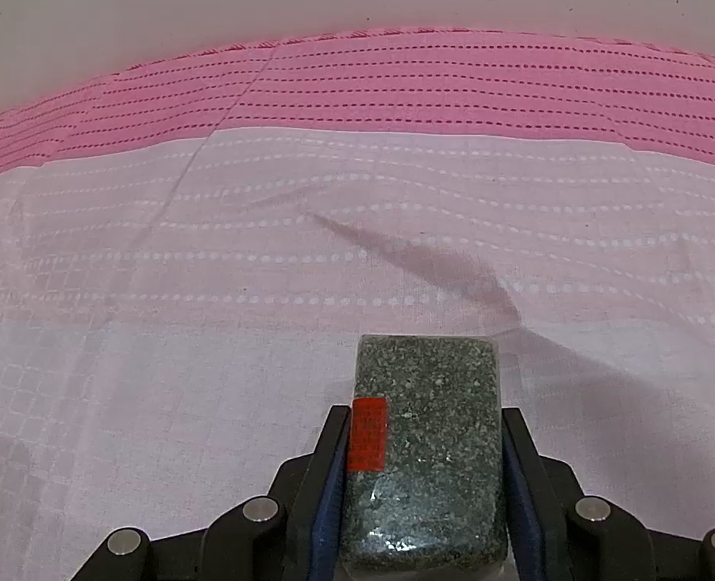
Going straight from the surface at x=307, y=68 to the surface at x=608, y=552 covers thirty-two centimetres.
From the camera's viewpoint, the closer of the surface at x=515, y=350 and the surface at x=334, y=518 is the surface at x=334, y=518.
The depth of the surface at x=183, y=30 is thirty-four centimetres.
